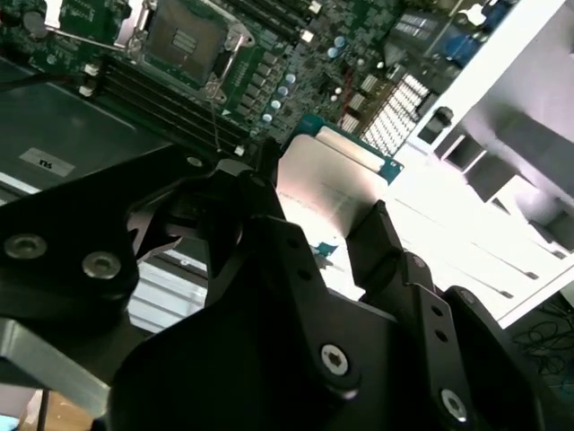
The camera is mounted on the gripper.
Query: closer one? point [361, 247] / the socket at [187, 40]
a. point [361, 247]
b. the socket at [187, 40]
Result: a. point [361, 247]
Query: If I'm looking through this camera, how far away is the cpu at [327, 188]?
a. 150 mm
b. 390 mm
c. 242 mm
Result: a. 150 mm
Query: Which has the larger depth value, point [467, 213] or point [404, 320]?
a. point [404, 320]
b. point [467, 213]
Result: b. point [467, 213]
Query: Assess if point [227, 41] is at a larger distance from the camera than point [355, 257].
a. No
b. Yes
Result: b. Yes
Query: How far is point [238, 321] from me, looking through this camera?
a. 73 mm
b. 47 mm
Result: a. 73 mm
